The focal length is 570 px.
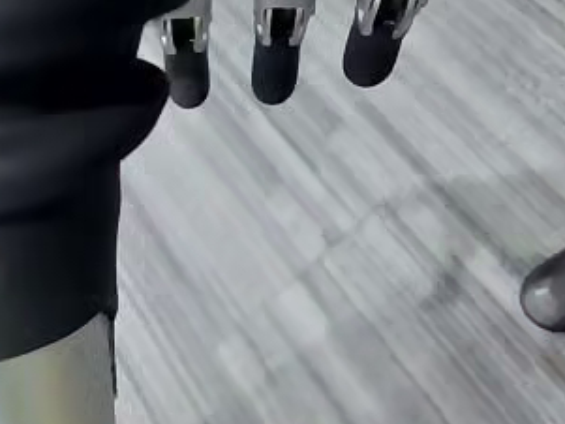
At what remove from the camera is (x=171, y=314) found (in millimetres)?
747

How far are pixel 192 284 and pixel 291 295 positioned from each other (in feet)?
0.454

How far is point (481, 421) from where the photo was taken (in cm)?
61.1

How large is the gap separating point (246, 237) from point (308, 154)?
0.414ft

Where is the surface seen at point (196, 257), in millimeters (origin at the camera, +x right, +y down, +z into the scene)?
(-113, 60, 738)

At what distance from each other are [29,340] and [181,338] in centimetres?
70.1

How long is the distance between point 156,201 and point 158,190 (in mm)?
16

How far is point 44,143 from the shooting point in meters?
0.054

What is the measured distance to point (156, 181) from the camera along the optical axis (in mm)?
766

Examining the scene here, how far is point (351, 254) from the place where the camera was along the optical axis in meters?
0.665

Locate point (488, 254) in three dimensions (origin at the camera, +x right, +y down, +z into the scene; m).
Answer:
(0.205, 0.043, 0.619)

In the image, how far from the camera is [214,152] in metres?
0.738

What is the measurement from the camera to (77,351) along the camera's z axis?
0.227 ft

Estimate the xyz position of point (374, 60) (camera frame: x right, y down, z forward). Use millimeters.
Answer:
(27, -46, 183)

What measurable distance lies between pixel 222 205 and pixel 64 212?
26.41 inches

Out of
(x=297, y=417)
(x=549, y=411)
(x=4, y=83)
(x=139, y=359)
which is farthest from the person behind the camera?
(x=139, y=359)

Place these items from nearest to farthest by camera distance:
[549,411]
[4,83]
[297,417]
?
[4,83] < [549,411] < [297,417]

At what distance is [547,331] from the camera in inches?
23.58

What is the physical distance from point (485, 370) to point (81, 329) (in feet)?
1.991

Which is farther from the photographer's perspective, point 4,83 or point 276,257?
point 276,257

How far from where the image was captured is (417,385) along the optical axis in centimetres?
63.2

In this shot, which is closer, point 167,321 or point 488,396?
point 488,396

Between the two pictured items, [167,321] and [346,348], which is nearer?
[346,348]
